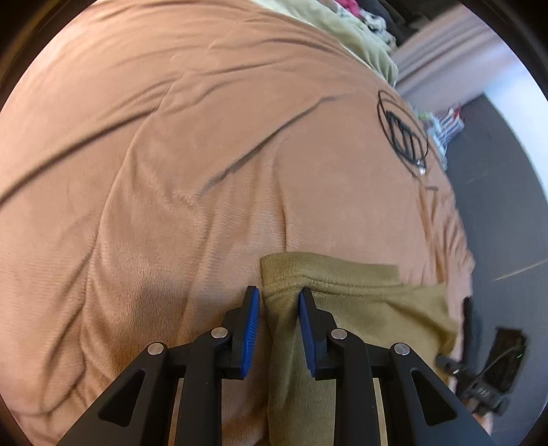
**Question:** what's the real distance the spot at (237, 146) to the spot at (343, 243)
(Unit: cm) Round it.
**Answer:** Estimated: 10 cm.

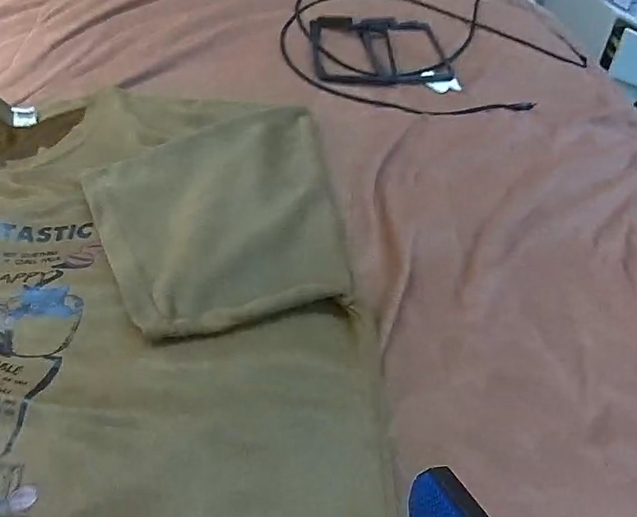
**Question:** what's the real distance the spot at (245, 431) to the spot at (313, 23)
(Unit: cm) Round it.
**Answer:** Estimated: 51 cm.

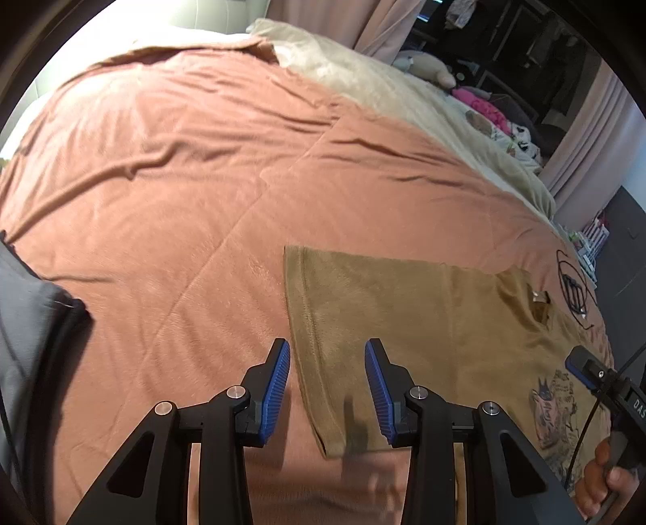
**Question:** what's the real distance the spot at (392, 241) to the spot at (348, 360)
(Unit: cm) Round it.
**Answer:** Estimated: 16 cm.

